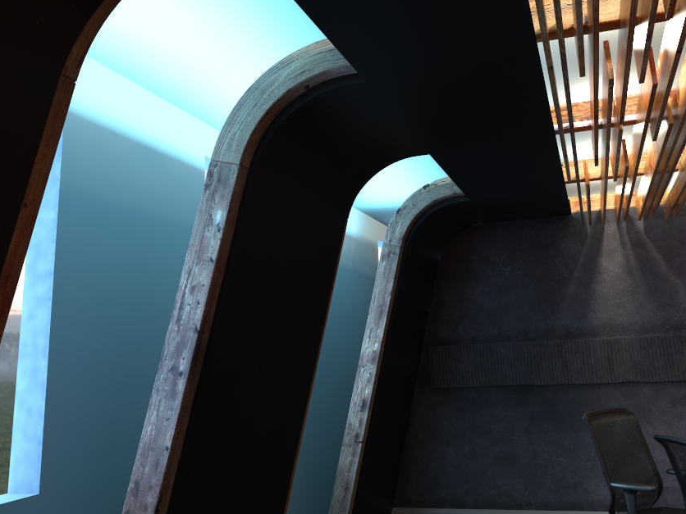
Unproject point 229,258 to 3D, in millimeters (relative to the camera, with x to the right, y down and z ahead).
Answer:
(-588, 5, 3765)

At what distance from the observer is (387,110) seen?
409 cm

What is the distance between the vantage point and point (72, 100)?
14.0ft

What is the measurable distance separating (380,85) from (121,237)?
6.70 ft

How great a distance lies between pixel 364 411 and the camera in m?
6.73

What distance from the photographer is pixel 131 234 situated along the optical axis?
4.78m

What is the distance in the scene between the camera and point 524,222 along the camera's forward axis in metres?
8.07

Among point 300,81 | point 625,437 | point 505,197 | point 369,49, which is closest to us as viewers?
point 369,49

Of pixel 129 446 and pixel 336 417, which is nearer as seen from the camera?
pixel 129 446

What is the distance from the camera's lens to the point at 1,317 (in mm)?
2434

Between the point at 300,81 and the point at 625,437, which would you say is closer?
the point at 300,81

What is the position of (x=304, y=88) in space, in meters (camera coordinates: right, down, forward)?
(-0.20, -0.88, 3.70)

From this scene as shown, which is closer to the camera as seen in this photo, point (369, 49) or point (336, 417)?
point (369, 49)

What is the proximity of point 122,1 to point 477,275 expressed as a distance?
543cm

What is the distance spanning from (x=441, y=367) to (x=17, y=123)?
6.48m

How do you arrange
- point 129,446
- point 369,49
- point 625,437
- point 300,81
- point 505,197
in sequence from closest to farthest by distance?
point 369,49 < point 300,81 < point 129,446 < point 625,437 < point 505,197

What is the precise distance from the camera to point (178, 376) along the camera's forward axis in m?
3.66

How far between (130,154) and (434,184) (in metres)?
3.00

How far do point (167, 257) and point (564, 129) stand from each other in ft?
9.53

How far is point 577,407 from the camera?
25.3 feet

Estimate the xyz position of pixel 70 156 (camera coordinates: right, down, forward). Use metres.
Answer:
(-1.61, -0.60, 4.23)

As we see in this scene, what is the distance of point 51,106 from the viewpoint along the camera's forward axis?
2418mm

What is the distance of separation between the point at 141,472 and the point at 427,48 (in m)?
2.45
